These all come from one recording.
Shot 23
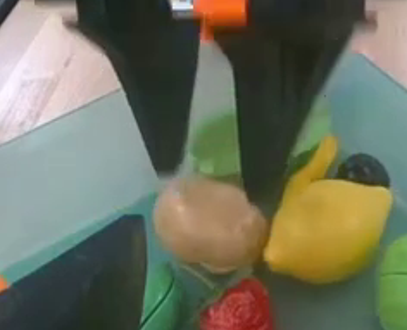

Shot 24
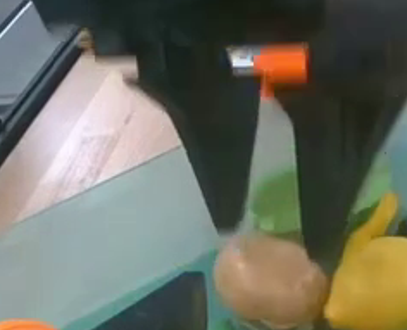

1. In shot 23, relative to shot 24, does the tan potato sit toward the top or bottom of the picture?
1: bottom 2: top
2
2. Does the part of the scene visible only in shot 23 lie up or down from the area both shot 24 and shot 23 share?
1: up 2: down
2
